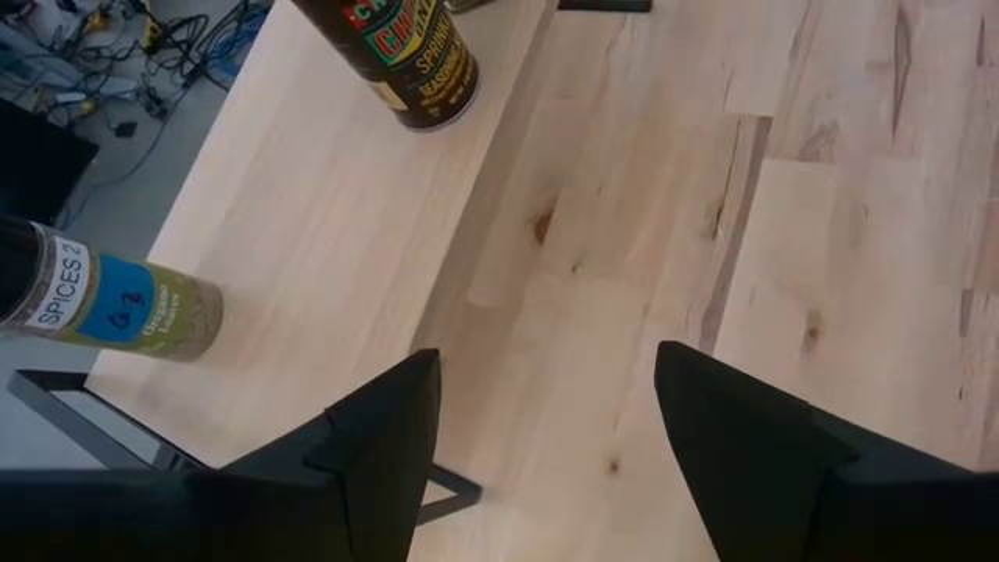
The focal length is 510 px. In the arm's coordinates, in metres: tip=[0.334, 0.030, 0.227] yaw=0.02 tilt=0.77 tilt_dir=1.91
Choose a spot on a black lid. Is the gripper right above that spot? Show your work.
Black lid: at (19, 236)
Going straight down, the gripper lands at: (630, 446)
Gap right in the image ≈ -0.202 m
Gap up in the image ≈ 0.064 m
Image right, in the arm's axes = (cos(yaw), sin(yaw)) = (cos(0.02), sin(0.02)) = (1.000, 0.020)
Image up, in the arm's axes = (-sin(yaw), cos(yaw)) = (-0.020, 1.000)
Move = gap right × image right + gap up × image up = -0.202 × (1.000, 0.020) + 0.064 × (-0.020, 1.000) = (-0.203, 0.060) m
Goal = tip + move = (0.334, 0.030) + (-0.203, 0.060) = (0.131, 0.090) m
Length of the move = √((-0.203)² + 0.060²) = 0.212 m
Lined up (within 0.02 m)? 0.212 ≥ 0.02, so no
